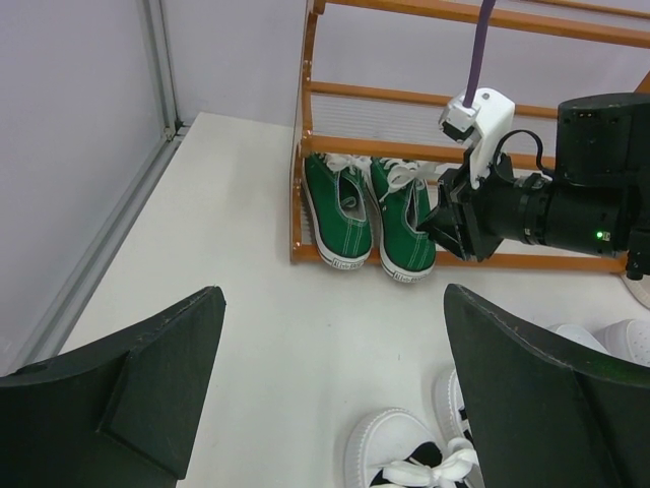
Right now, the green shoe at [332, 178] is 37 cm from the gripper tips.
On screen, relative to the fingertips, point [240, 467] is lower.
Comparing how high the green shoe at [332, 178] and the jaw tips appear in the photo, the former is higher.
